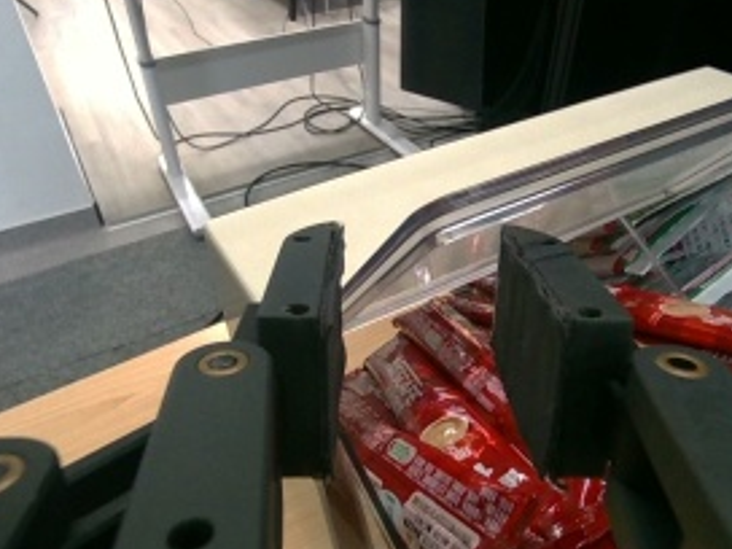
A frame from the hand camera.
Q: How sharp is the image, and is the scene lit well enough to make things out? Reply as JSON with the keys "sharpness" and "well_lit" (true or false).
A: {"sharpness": "slightly blurry", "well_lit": true}
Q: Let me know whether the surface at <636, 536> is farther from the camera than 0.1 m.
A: no
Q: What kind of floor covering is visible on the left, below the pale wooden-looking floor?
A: Dark grey carpet
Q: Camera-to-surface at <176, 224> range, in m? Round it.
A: around 1.7 m
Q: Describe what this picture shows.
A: A black two-fingered gripper is held open above a clear-sided bin of shiny red packets, with a table frame and loose cables on the floor behind.
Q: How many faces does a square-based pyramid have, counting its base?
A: Five faces
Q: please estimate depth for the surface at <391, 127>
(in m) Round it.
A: around 2.2 m
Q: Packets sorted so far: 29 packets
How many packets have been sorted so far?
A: 29 packets
